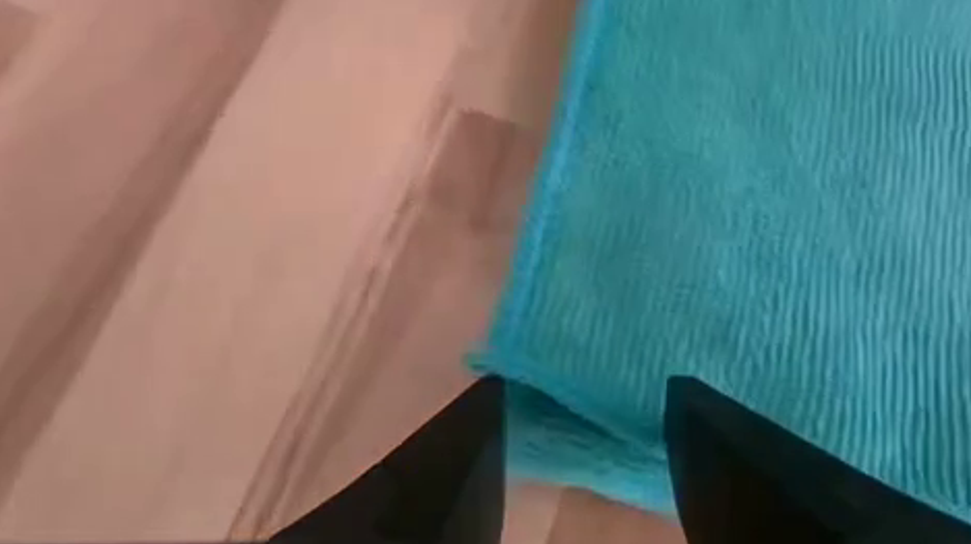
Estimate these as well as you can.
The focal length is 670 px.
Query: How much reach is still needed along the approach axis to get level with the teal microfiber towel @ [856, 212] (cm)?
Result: 3.7
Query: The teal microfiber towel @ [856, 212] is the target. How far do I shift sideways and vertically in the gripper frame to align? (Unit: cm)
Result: right: 5.8 / up: 2.3
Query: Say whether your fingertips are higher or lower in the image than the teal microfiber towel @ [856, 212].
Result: lower
